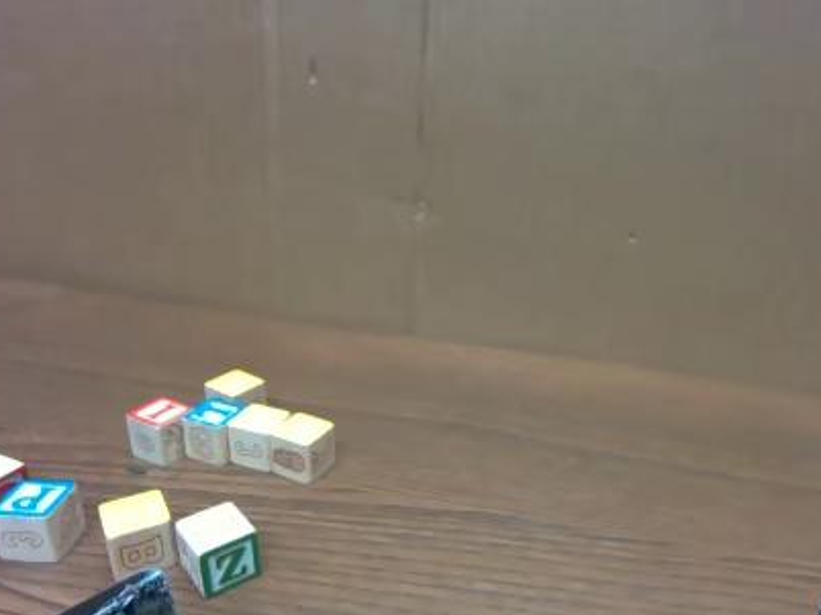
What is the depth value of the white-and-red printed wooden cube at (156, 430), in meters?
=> 0.415 meters, roughly.
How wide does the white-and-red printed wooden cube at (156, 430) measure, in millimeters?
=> I'd say 34 millimeters.
